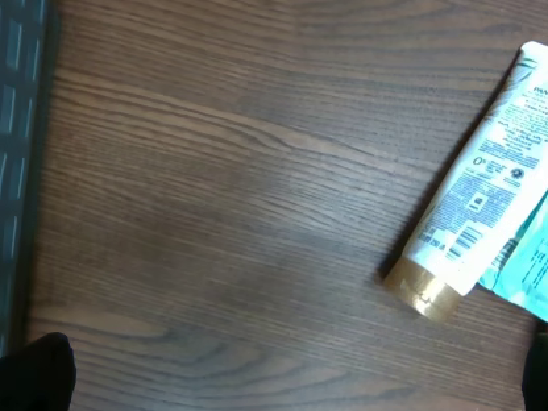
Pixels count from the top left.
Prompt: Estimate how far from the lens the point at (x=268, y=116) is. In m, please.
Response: 0.313 m.

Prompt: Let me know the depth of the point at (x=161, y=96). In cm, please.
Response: 31.3 cm.

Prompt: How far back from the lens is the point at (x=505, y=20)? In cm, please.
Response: 31.3 cm.

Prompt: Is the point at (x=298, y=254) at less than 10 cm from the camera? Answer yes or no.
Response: No.

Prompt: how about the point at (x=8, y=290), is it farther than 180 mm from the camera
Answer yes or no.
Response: Yes.

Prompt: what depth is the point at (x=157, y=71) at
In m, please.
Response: 0.313 m.

